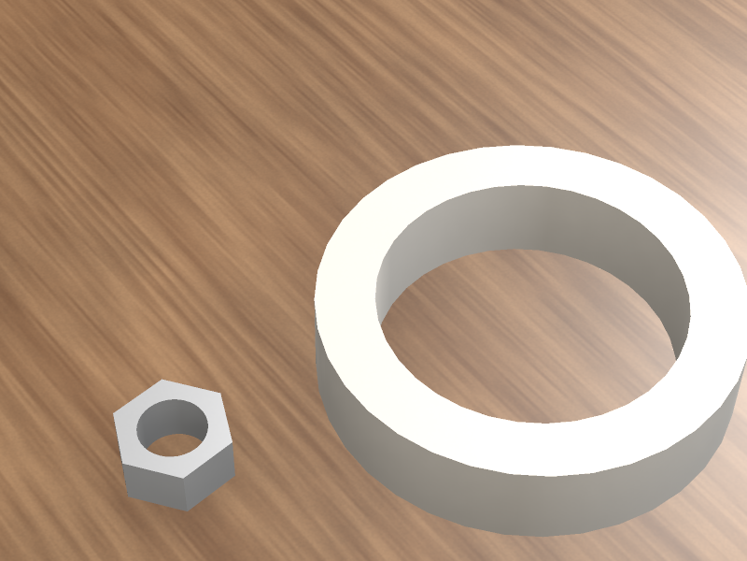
the nut at <171, 418> distance from lens (millimeters): 424
pixel <153, 495> depth estimate (millimeters): 412
Distance (the nut at <171, 418>, pixel <163, 215>) (millimeters): 74
farthest of pixel <718, 235> and pixel <74, 7>: pixel <74, 7>
pixel <153, 495>–pixel <74, 7> distance (millimeters): 184
